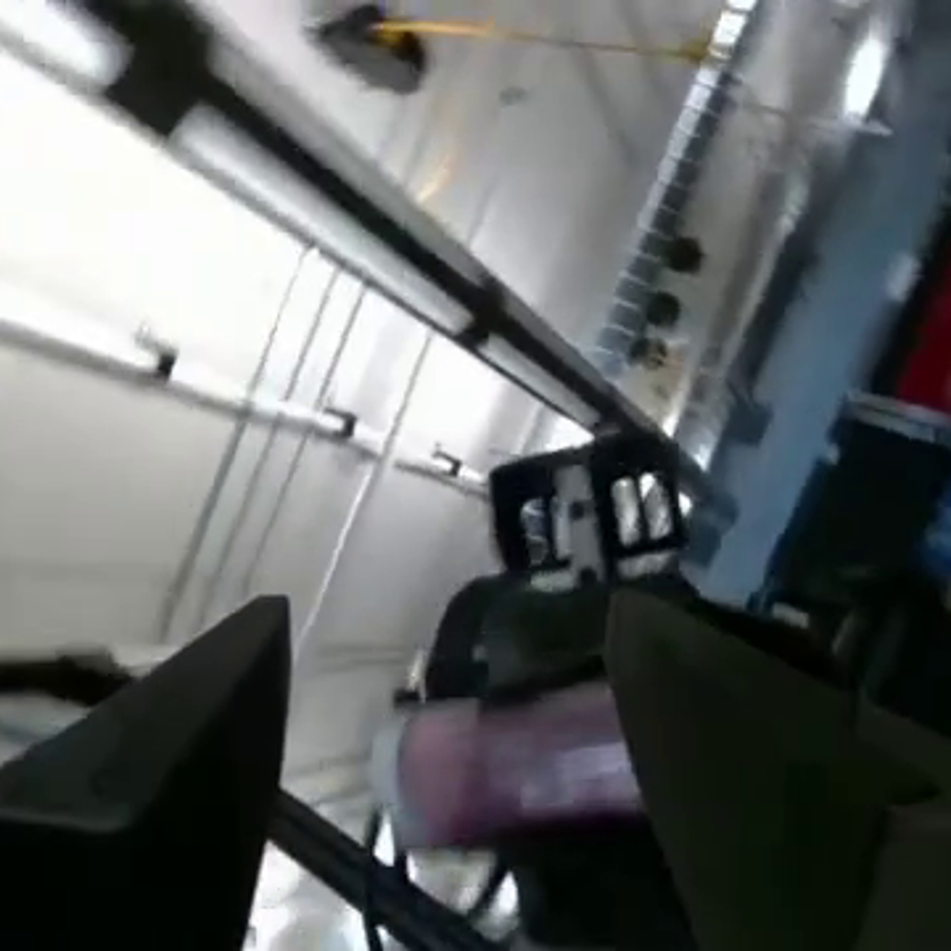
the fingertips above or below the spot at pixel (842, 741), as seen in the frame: above
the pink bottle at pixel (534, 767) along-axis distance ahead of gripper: 4 centimetres
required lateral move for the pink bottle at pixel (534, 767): right
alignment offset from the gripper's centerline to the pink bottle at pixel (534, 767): right 2 centimetres; down 5 centimetres
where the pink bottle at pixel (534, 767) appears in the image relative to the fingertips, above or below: below
